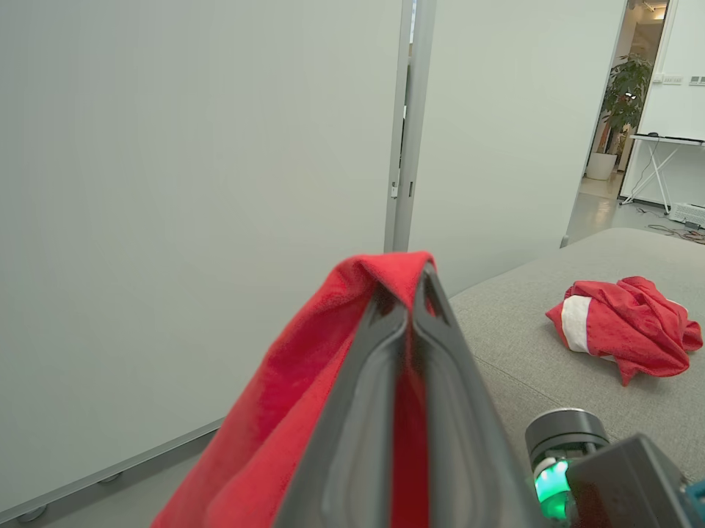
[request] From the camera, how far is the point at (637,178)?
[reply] Around 343.1 cm.
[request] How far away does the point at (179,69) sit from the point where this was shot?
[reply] The point at (179,69) sits about 46.8 cm away.
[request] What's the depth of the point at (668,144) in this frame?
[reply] About 310.8 cm from the camera.
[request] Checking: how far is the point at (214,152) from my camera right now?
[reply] Somewhere near 53.4 cm.
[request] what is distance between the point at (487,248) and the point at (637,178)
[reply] About 363.8 cm, straight-line.
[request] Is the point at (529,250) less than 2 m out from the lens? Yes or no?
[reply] yes
